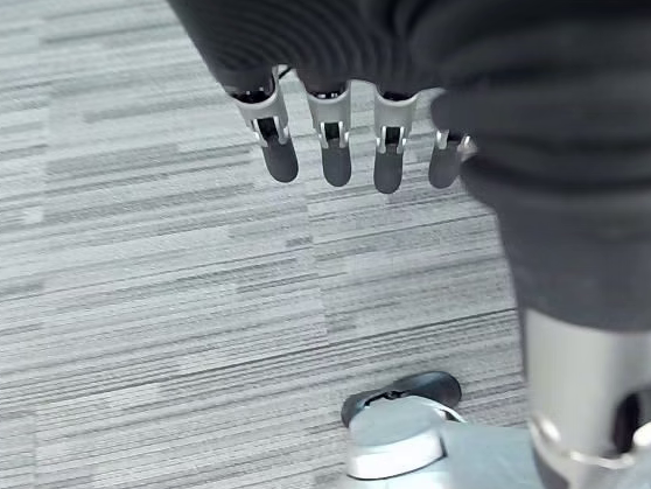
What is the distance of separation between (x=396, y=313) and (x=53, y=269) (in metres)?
0.563

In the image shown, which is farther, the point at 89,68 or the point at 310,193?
the point at 89,68

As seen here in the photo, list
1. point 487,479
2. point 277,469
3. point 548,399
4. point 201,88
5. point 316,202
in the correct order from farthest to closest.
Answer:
1. point 201,88
2. point 316,202
3. point 277,469
4. point 487,479
5. point 548,399

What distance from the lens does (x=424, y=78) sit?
0.083 m

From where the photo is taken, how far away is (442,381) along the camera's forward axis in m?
0.510

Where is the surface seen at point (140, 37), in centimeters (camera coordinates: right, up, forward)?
(-37.5, 42.0, 79.0)

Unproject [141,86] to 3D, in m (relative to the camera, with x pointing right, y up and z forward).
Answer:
(-0.352, 0.303, 0.743)

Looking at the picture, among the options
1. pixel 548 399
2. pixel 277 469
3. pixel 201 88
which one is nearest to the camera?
pixel 548 399

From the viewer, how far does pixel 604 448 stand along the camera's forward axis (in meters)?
0.064

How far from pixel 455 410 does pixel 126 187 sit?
653 mm

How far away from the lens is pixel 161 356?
1.866 feet

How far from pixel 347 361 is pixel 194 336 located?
9.47 inches

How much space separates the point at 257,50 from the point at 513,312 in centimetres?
58.2

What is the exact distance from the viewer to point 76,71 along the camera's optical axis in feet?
2.510

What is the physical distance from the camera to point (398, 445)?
8.44 inches

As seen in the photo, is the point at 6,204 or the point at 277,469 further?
the point at 6,204

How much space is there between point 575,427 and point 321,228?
561 mm

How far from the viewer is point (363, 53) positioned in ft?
0.255

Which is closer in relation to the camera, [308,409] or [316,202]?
[308,409]

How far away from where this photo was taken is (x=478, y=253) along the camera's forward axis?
0.590 m

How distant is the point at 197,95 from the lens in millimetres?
731

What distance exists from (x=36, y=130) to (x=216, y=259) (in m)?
0.440

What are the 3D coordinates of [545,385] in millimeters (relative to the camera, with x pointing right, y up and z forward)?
(41, -27, 66)
